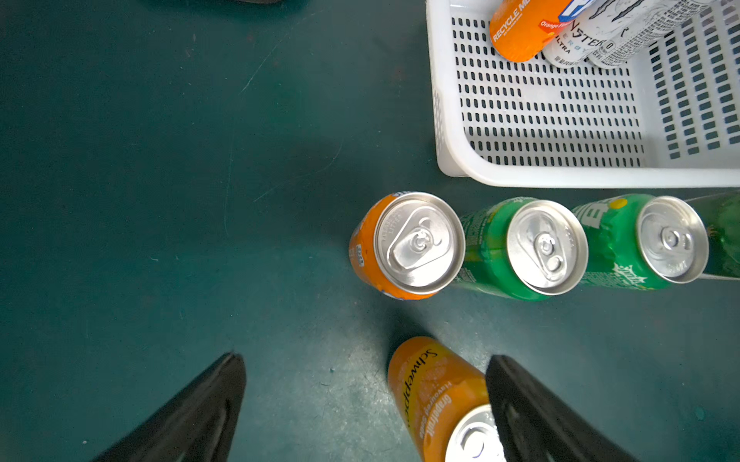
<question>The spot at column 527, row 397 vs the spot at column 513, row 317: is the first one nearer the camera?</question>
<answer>Yep.</answer>
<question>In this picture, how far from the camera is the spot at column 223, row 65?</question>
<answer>0.262 meters.</answer>
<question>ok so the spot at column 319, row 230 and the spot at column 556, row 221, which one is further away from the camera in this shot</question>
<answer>The spot at column 319, row 230.</answer>
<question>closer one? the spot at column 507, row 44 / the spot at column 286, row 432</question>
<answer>The spot at column 286, row 432.</answer>
